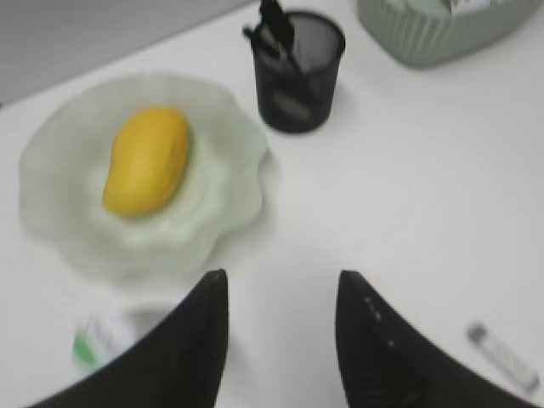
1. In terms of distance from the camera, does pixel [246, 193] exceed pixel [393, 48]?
No.
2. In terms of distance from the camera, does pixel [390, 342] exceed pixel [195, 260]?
No.
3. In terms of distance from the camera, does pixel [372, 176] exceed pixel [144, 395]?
Yes.
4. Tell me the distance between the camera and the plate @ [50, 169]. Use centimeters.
37.0
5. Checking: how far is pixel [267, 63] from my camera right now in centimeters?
34.8
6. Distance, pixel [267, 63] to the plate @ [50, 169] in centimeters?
21.1
